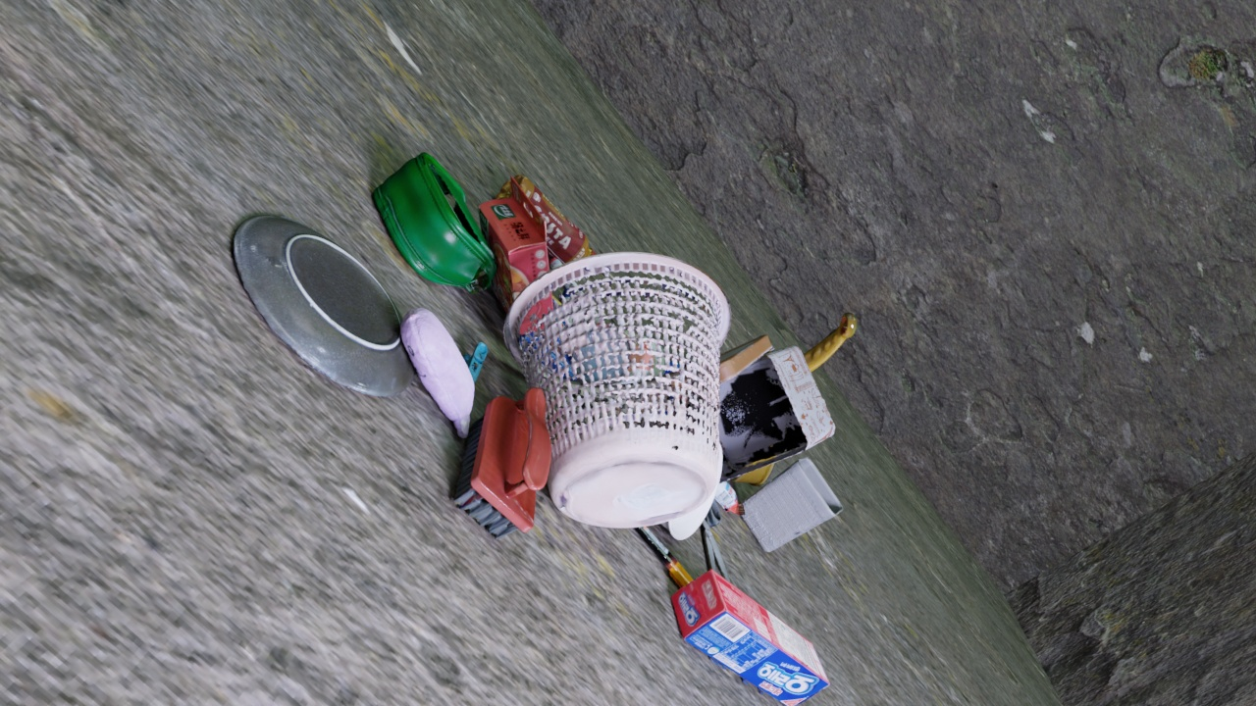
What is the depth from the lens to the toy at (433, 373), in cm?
74.6
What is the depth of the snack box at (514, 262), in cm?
95.2
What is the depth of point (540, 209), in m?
1.234
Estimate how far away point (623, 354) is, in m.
1.058
